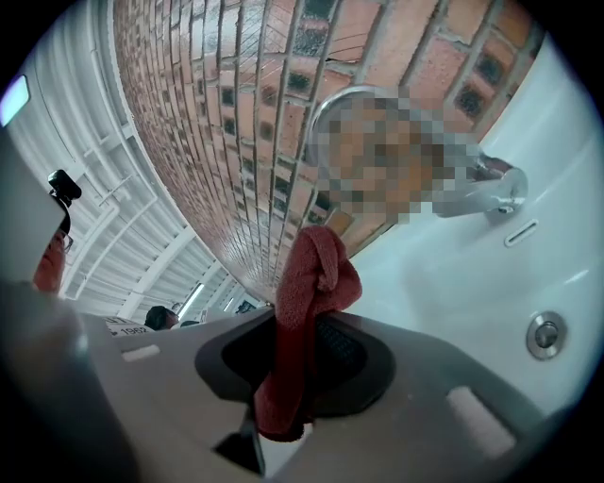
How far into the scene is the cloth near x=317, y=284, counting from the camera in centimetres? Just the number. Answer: 9.5
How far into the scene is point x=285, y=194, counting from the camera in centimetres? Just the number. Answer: 39.3
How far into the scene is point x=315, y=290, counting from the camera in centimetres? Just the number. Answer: 9.5
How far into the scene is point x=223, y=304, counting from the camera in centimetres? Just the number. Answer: 362.1
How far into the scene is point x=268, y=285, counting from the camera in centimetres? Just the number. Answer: 166.0
